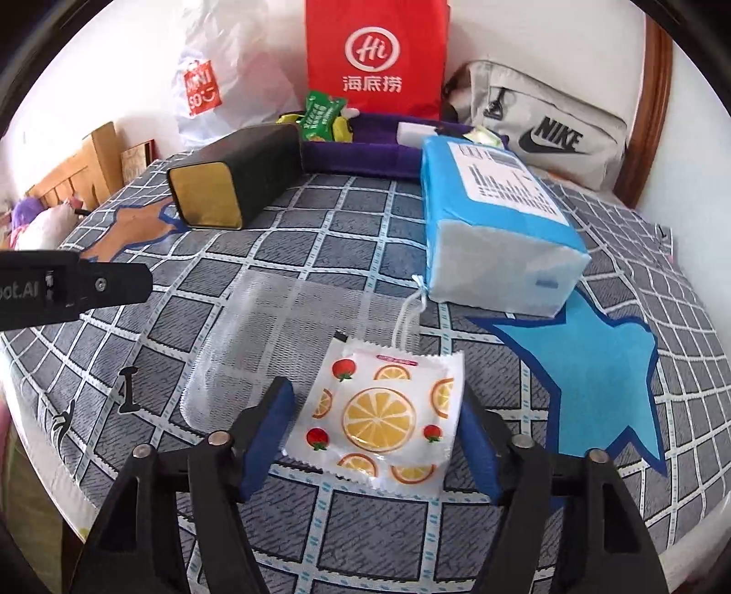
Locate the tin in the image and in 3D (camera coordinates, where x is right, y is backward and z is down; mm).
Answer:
(228, 182), at (-105, -172, -94)

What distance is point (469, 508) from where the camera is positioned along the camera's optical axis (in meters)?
0.087

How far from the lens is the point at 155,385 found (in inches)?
4.44

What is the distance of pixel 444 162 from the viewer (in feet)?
0.536

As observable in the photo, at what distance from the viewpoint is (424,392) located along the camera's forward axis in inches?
4.47

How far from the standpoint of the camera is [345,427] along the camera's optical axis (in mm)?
108

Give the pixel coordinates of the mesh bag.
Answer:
(283, 333)

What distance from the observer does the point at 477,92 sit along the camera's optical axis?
0.335m

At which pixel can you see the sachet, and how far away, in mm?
(381, 416), 109 mm

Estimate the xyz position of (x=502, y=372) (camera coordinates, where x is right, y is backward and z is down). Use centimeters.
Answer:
(6.5, -12.6, 3.0)

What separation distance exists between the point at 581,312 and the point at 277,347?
0.194 meters

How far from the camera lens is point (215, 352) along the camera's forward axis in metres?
0.129

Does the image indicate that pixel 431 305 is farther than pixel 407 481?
Yes

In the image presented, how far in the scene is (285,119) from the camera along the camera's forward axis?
0.287 metres

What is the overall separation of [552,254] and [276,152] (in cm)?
22.7

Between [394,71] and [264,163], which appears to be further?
[394,71]

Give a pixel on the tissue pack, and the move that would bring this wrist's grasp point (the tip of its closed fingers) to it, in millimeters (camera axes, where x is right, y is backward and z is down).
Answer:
(494, 219), offset (57, 10, -80)

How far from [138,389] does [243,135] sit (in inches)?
8.99

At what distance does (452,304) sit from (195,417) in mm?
149

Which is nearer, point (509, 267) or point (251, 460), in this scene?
point (251, 460)

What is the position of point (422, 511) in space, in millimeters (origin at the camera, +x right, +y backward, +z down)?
(20, -87, 77)
